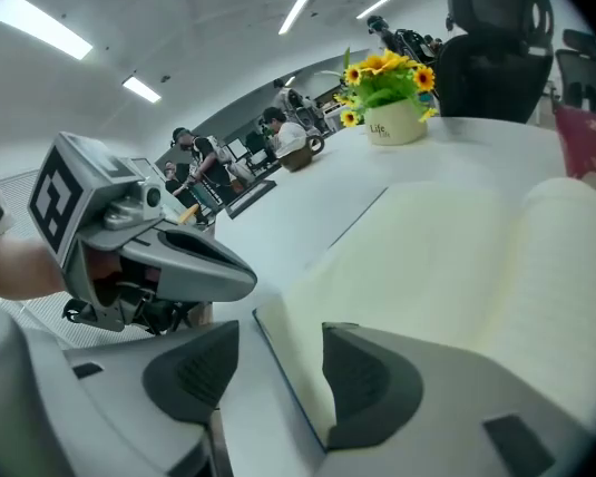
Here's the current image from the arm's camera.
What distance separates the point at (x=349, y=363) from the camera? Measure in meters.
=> Approx. 0.067m.
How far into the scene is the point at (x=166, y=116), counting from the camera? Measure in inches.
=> Approx. 106.7in.
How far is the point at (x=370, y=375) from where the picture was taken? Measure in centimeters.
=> Approx. 5.3cm.
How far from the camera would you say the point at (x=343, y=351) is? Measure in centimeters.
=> Approx. 7.1cm.
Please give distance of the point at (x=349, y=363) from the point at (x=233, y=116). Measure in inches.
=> Approx. 191.2in.
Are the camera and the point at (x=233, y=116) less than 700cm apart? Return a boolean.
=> True
